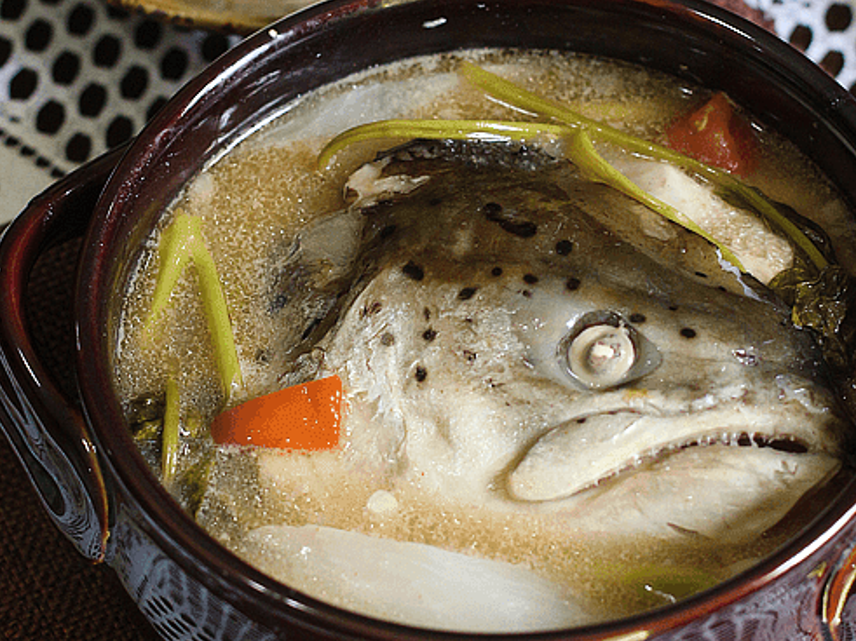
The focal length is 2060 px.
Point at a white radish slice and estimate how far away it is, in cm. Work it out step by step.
Position in the image: (414, 580)
Endpoints: (246, 546), (598, 619)
Size in the image = sqrt((598 - 246)**2 + (619 - 546)**2) = 359 px
Real size ~ 7.9 cm
Distance = focal length * real size / size in the image = 2060 * 7.9 / 359 = 45.3 cm
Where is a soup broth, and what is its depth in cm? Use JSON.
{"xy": [506, 344], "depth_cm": 46.9}
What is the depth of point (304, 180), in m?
0.512
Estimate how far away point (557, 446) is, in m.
0.457
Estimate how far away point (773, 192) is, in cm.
50.4
